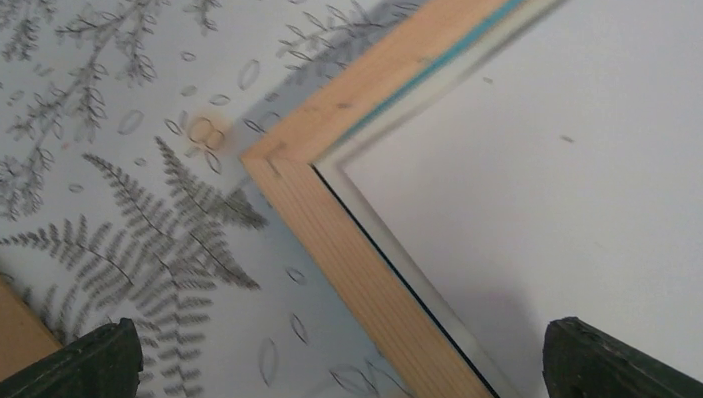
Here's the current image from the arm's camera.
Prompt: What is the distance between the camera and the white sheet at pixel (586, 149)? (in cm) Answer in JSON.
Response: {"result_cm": 12}

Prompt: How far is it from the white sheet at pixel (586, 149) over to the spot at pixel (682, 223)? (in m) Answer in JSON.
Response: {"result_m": 0.03}

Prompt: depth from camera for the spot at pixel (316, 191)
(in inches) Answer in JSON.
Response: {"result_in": 5}

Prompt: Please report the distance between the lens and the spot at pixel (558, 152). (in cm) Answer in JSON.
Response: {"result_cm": 12}

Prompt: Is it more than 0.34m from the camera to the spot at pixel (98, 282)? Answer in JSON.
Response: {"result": false}

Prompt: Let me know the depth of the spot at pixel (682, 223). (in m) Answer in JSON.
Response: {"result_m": 0.12}

